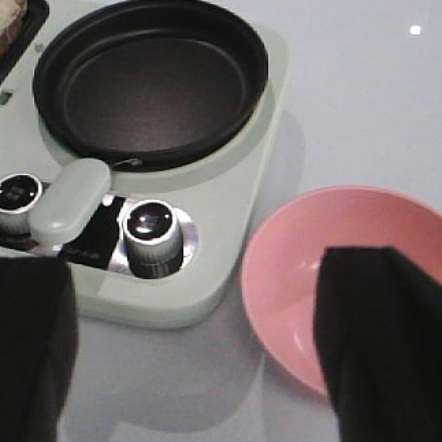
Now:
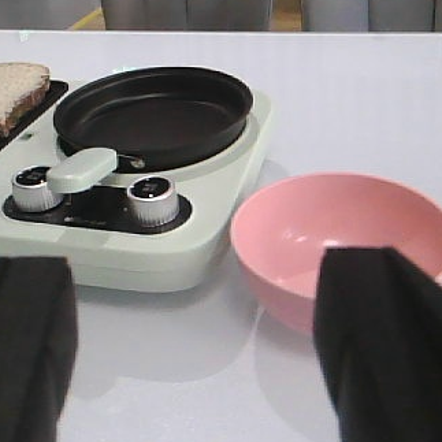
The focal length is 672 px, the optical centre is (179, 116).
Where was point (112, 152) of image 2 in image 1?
[105, 168]
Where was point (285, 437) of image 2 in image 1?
out of view
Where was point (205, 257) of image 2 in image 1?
[211, 306]
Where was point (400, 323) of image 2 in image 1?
on the gripper
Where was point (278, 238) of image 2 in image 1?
[292, 264]
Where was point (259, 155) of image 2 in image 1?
[274, 137]
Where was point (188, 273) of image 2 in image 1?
[193, 319]
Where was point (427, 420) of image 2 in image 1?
on the gripper
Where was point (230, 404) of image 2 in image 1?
out of view
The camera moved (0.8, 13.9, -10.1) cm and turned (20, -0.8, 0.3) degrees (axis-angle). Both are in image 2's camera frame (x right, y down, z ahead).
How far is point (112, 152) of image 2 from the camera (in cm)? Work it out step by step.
Same point in image 1: (105, 168)
Lens distortion: small
With the camera's turn undone = (105, 168) rotated by (-20, 0.8, -0.3) degrees = (109, 421)
Parallax in y = 421 - 152 = 269 px
Pixels from centre = 421 - 116 = 305 px
Depth = (focal length × move down - pixels from centre × move ahead) / parallax = (672 × 13.9 - 305 × (-10.1)) / 269 = (9340.8 - (-3080.5)) / 269 = 12421.3 / 269 = 46.2 cm
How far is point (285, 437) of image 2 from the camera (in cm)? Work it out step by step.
Same point in image 1: out of view, so can't triangulate
Depth by eye ≈ 35.3 cm
